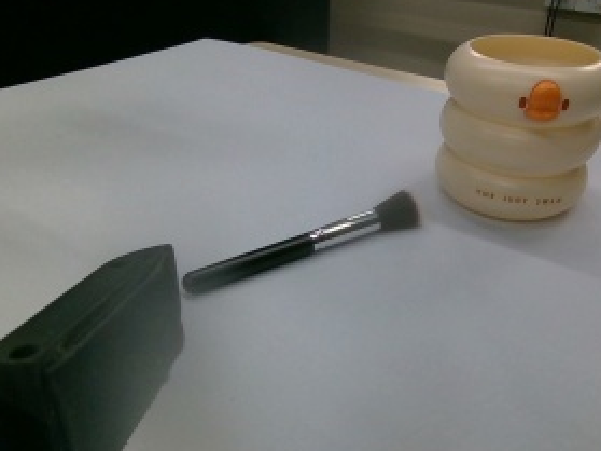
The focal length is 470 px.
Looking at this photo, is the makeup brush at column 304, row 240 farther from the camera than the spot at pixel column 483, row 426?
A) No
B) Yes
B)

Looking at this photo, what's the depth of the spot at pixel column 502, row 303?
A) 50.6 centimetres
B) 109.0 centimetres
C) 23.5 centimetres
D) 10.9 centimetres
C)

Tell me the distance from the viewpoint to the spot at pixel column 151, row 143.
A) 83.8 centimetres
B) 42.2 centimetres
B)

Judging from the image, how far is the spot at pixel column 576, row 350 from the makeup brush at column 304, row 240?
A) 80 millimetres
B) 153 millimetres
B)

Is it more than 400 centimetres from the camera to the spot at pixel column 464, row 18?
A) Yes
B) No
B)

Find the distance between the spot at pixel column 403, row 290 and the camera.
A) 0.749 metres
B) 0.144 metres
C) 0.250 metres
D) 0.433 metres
C)

